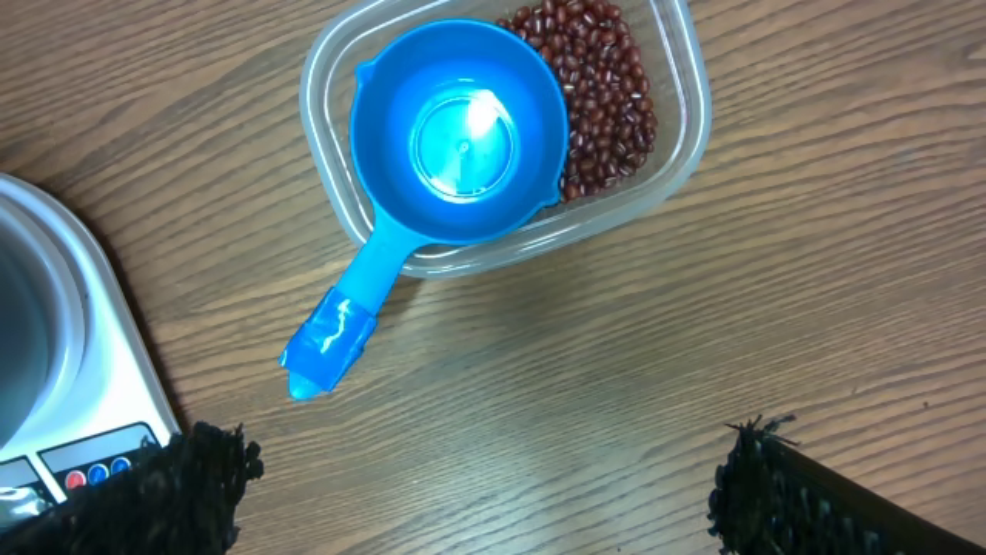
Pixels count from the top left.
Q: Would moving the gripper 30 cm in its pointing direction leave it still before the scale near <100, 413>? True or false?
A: false
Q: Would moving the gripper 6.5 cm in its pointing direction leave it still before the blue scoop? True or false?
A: true
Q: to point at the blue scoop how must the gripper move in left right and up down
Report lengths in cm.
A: left 1.4, then up 4.2
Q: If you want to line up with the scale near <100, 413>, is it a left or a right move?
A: left
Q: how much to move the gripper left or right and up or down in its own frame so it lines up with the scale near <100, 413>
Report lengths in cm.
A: left 21.6, then down 11.3
